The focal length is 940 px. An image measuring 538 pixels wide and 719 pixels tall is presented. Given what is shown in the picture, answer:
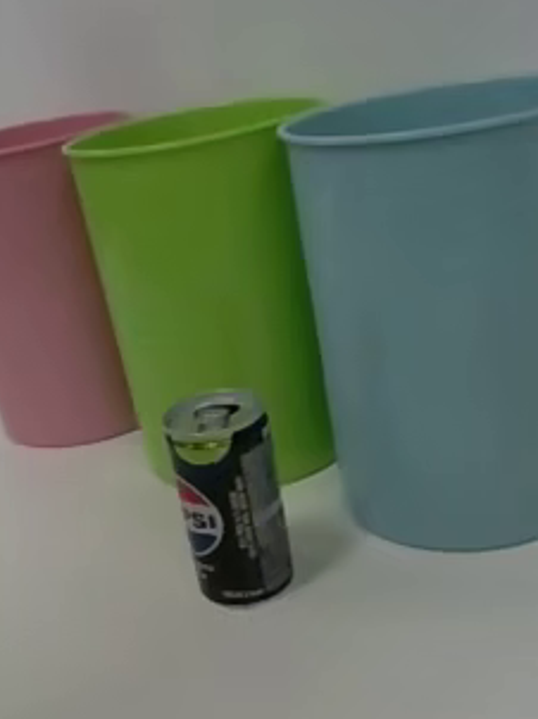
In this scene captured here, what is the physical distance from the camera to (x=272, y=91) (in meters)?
0.66

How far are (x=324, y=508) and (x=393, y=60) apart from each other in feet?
0.91

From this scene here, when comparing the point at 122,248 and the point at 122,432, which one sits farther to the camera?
the point at 122,432

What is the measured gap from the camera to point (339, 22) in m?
0.61

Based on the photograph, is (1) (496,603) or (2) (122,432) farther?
(2) (122,432)

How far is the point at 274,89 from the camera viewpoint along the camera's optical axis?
65.8cm

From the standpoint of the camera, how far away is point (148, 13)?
69.9cm

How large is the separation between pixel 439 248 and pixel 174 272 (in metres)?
0.17

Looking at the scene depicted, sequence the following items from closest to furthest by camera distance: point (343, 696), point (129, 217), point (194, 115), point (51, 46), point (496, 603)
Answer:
point (343, 696)
point (496, 603)
point (129, 217)
point (194, 115)
point (51, 46)

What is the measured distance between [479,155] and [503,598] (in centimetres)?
21.2

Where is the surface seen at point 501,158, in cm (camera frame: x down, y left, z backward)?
(-8.8, -10.2, -42.5)

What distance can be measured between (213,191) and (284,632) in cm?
24.3

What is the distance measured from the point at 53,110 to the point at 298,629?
0.52 m

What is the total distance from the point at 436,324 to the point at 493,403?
0.05 meters

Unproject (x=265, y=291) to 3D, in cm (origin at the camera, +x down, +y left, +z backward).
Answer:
(-3.9, 0.2, -56.1)

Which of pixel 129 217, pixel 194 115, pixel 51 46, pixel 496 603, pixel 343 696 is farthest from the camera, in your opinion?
pixel 51 46

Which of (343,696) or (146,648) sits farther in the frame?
(146,648)

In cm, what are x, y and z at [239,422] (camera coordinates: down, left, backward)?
(3.1, 1.5, -45.6)

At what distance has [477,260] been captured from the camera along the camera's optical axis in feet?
1.45

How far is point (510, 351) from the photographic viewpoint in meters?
0.46

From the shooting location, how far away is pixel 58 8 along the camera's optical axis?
75.1 cm

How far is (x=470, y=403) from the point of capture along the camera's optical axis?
18.53 inches

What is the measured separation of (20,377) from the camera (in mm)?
702
